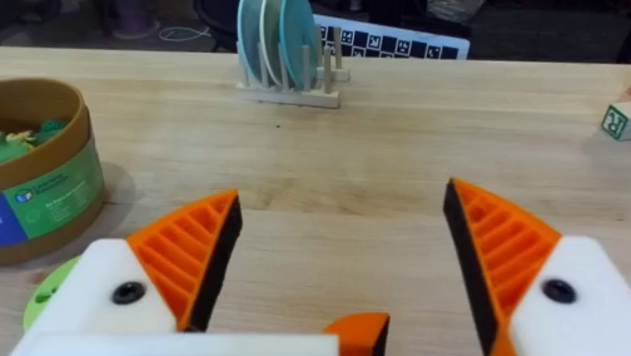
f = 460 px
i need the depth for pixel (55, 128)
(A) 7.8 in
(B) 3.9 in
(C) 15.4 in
C
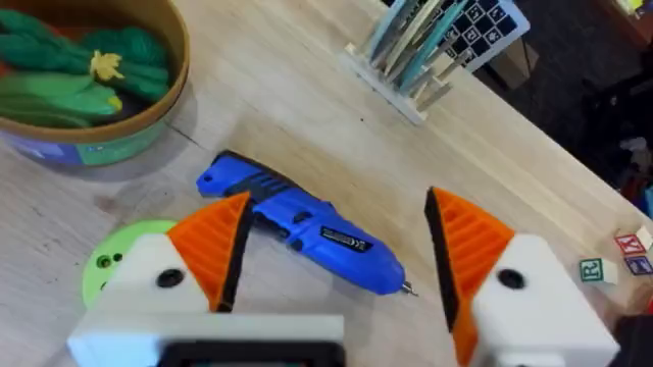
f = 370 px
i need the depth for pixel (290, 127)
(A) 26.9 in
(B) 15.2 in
B
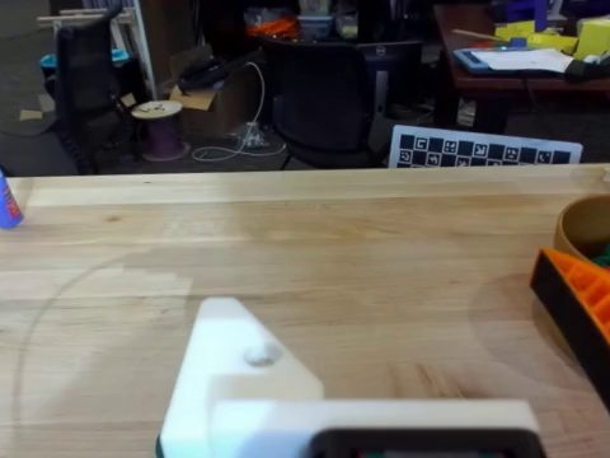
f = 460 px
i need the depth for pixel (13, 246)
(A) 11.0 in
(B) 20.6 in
B
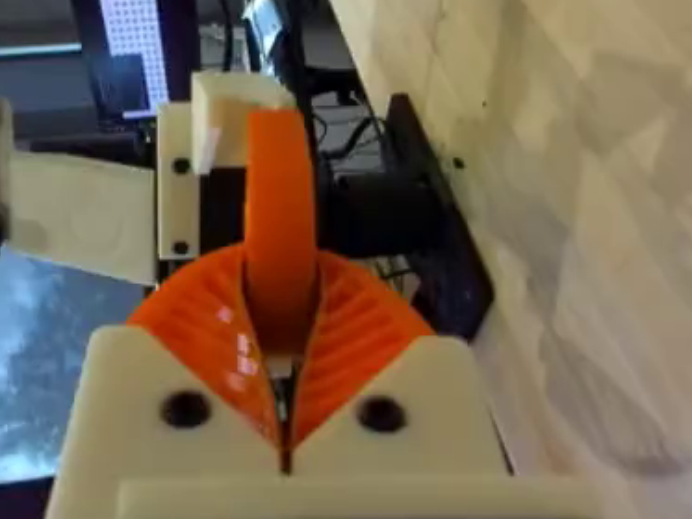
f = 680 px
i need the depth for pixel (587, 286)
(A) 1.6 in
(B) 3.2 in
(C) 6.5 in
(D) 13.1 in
D
